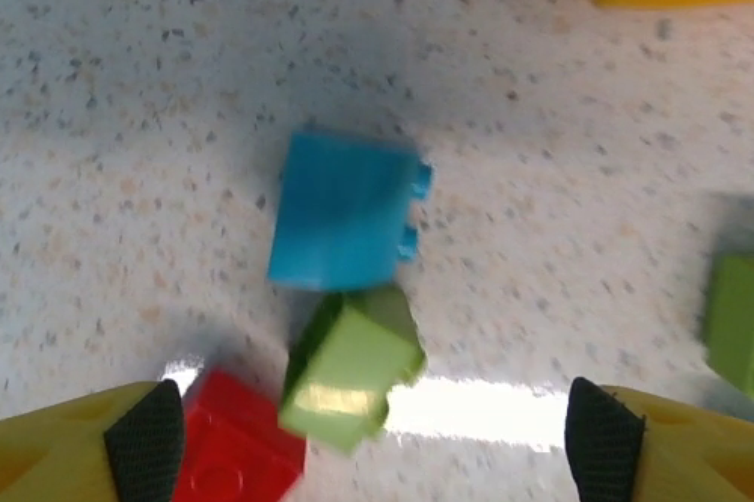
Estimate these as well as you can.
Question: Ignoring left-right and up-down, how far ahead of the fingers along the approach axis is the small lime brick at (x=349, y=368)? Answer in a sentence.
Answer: The approach depth from the fingertips to the small lime brick at (x=349, y=368) is about 0.030 m.

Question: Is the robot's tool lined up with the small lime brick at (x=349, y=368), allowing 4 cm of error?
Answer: yes

